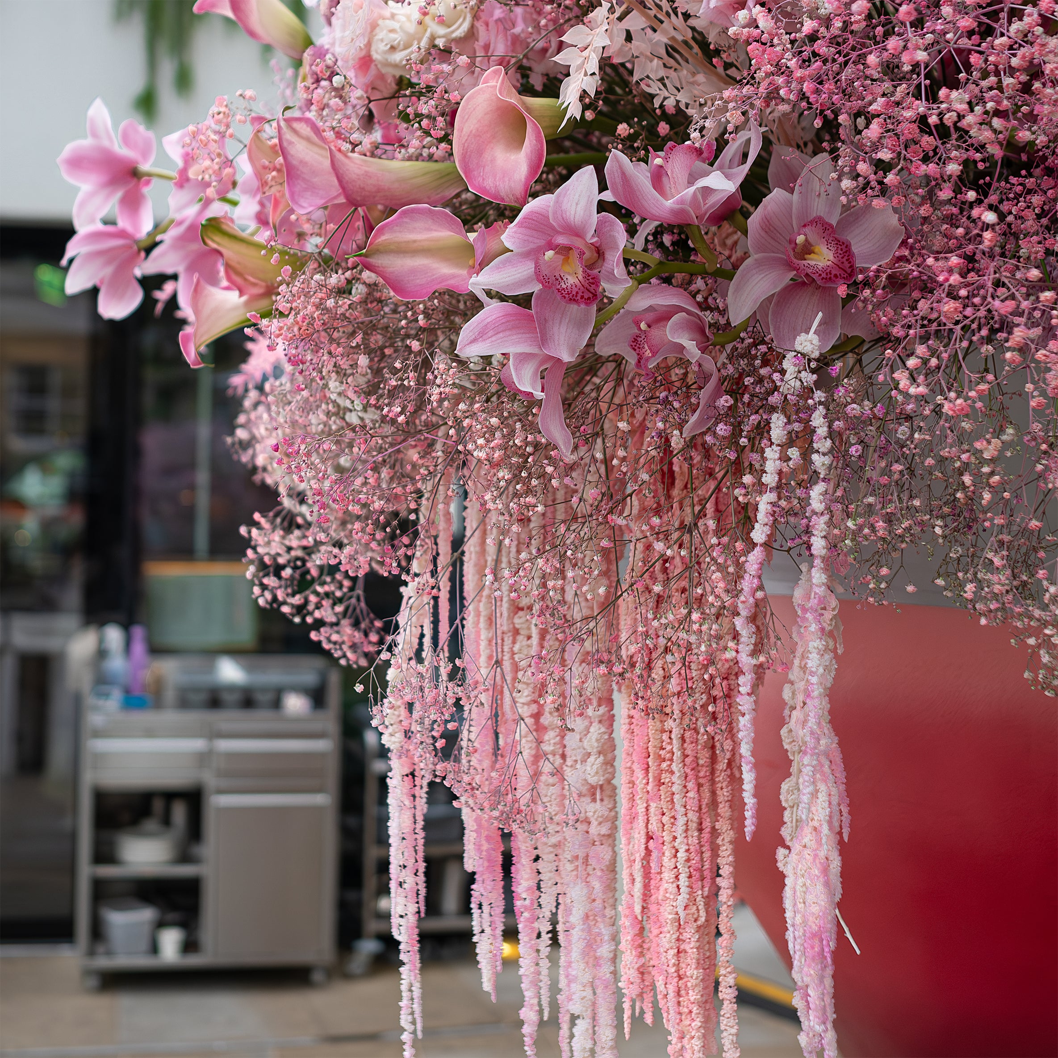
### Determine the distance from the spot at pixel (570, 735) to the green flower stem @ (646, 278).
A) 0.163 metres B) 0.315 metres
B) 0.315 metres

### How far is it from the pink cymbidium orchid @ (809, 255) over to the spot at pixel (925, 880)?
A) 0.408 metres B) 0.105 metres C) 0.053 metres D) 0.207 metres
A) 0.408 metres

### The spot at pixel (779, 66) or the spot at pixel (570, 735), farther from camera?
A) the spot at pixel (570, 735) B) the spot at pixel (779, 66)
A) the spot at pixel (570, 735)

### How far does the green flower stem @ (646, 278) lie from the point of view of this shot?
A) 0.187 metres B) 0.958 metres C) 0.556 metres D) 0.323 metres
B) 0.958 metres

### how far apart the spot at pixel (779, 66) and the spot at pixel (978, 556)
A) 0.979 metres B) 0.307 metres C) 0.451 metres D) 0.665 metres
B) 0.307 metres

